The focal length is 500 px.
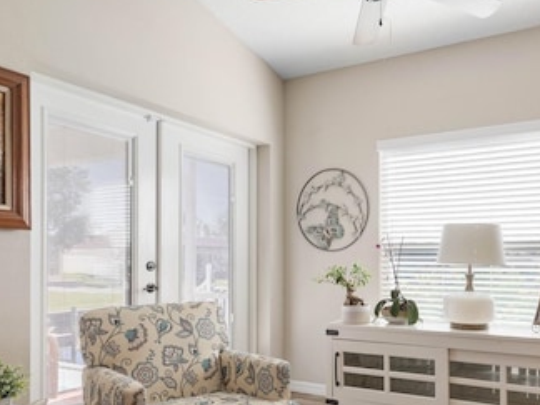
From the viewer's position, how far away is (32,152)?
8.95 ft

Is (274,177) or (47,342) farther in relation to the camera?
(274,177)

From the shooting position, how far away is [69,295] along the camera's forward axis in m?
2.84

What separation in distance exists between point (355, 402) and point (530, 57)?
251cm

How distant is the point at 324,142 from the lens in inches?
158

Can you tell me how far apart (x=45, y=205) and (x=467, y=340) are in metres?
2.40

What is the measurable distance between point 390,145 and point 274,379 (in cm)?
204

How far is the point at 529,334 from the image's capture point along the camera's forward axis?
8.52 ft

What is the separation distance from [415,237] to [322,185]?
2.84 feet

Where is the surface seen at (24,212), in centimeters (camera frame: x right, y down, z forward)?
(-111, 6, 251)

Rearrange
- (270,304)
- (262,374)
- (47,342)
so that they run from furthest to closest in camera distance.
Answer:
(270,304) → (47,342) → (262,374)

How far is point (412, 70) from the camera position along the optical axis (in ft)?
11.9

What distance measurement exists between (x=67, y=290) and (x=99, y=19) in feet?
4.73

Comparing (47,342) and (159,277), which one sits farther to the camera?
(159,277)

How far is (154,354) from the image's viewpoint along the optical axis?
92.9 inches

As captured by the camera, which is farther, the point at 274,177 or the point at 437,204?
the point at 274,177

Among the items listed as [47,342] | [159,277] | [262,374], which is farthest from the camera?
[159,277]

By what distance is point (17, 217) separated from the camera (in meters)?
2.48

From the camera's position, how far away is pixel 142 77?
3.09 m

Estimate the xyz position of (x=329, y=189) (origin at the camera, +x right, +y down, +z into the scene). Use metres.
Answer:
(0.48, -0.10, 3.93)

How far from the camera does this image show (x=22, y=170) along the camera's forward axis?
252cm

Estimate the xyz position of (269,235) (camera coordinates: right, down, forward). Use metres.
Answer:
(0.01, 0.27, 4.01)

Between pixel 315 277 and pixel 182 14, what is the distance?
6.74ft
